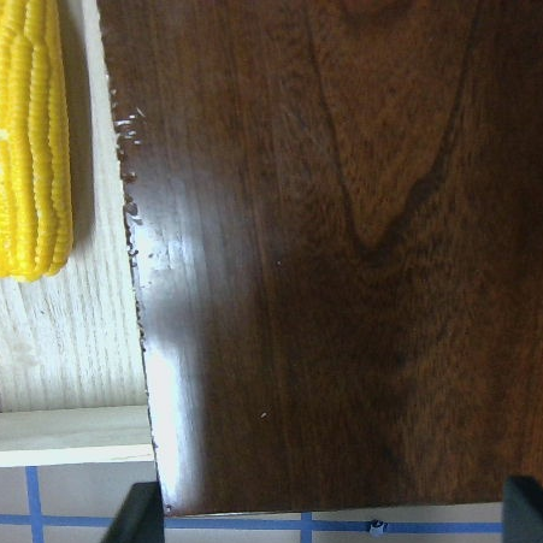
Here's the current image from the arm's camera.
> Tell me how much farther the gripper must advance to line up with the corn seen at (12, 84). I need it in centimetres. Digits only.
11.9
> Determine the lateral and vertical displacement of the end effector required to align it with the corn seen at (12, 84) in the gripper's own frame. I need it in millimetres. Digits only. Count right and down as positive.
(-142, -143)
